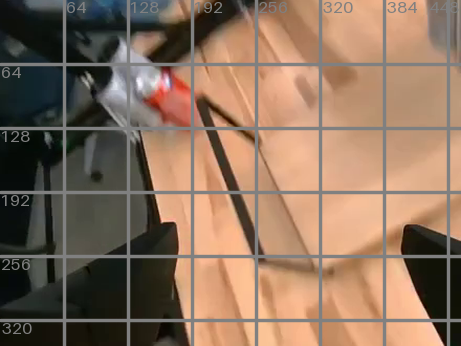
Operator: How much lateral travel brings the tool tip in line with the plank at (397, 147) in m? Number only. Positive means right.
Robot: +0.140
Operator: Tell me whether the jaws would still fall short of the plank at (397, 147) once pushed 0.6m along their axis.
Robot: No
